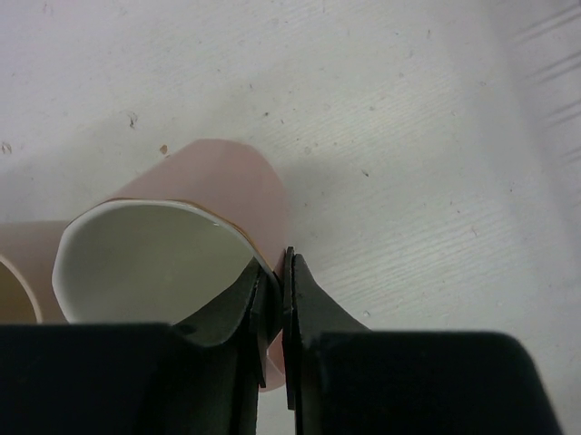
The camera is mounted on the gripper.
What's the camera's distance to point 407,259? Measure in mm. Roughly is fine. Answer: approximately 233mm
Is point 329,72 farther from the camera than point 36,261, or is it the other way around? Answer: point 329,72
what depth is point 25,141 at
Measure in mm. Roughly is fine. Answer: approximately 234mm
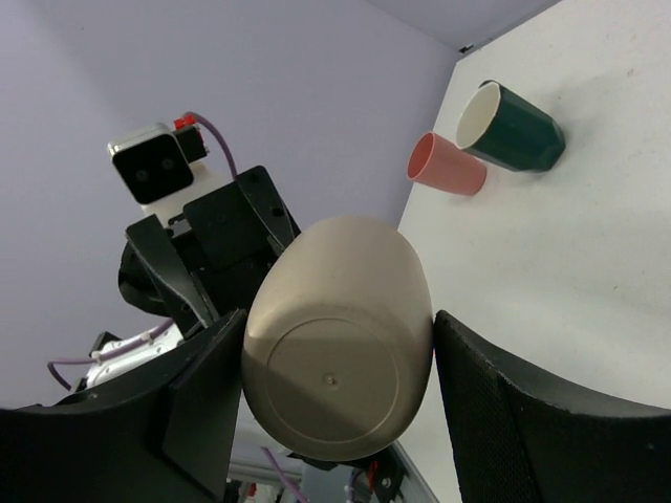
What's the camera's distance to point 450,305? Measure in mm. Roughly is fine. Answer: approximately 617mm
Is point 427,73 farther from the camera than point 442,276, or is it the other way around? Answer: point 427,73
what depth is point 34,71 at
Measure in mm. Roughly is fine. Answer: approximately 721mm
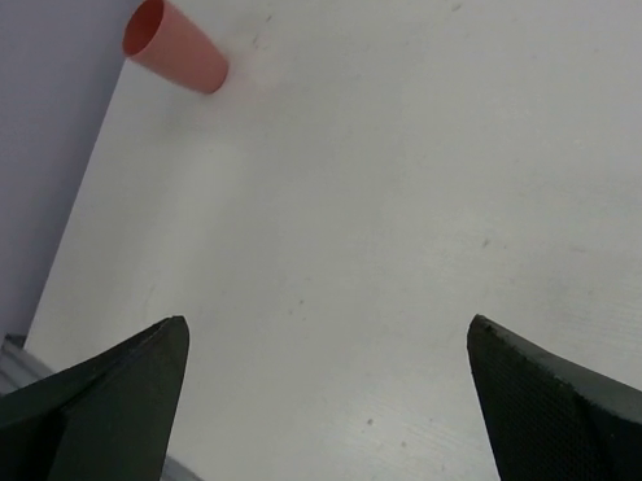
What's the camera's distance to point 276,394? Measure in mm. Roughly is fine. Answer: approximately 446mm
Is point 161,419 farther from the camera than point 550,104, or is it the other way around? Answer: point 550,104
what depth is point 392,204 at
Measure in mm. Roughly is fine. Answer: approximately 429mm
